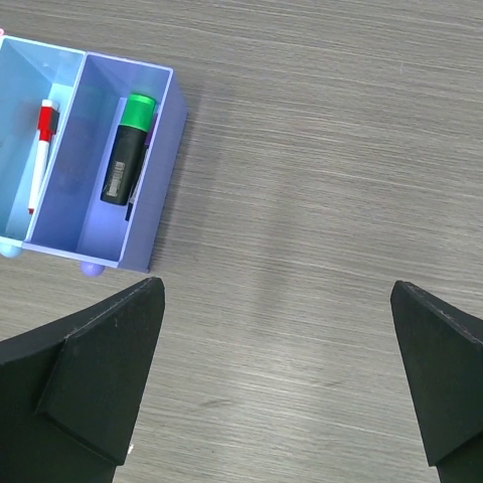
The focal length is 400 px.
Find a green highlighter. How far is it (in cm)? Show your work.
Position in the image: (126, 158)
Opposite edges: (114, 204), (142, 95)
Size in pixels = sqrt((142 - 114)**2 + (204 - 95)**2) = 113 px
Physical size ~ 10.7 cm
Depth = focal length * physical size / size in pixels = 400 * 10.7 / 113 = 37.9 cm
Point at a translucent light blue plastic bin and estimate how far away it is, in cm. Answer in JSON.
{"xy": [32, 70], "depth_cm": 35.9}
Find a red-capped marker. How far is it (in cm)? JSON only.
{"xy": [47, 120], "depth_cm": 37.0}
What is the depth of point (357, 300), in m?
0.358
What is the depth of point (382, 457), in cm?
33.7
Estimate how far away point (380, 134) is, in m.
0.381
